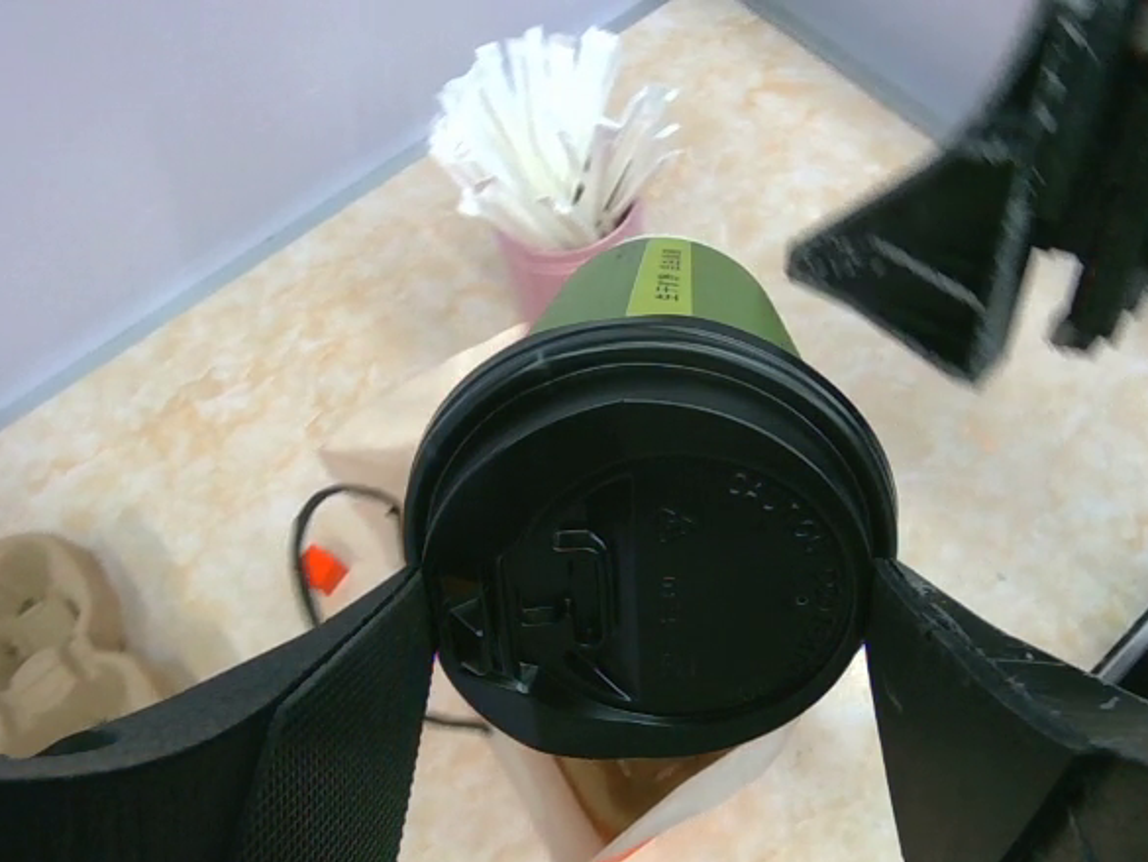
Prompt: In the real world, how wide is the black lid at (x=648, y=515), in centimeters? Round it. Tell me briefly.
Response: The estimated width of the black lid at (x=648, y=515) is 8 cm.

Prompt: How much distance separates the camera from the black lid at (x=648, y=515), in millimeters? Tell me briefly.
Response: In this image, the depth of the black lid at (x=648, y=515) is roughly 133 mm.

